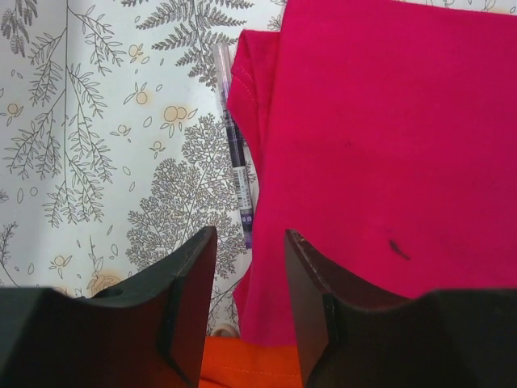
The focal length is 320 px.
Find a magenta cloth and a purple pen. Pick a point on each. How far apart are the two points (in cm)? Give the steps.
Magenta cloth: at (374, 111), depth ≈ 20.7 cm
Purple pen: at (221, 54), depth ≈ 21.8 cm
Offset across the image ≈ 11.0 cm
Depth offset = 21.8 - 20.7 = 1.1 cm
Total distance = sqrt(offset across the image^2 + depth offset^2) = sqrt(11.0^2 + 1.1^2) = 11.1 cm
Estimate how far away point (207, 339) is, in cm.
21.9
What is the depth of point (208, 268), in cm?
12.5
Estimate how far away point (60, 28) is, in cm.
22.6
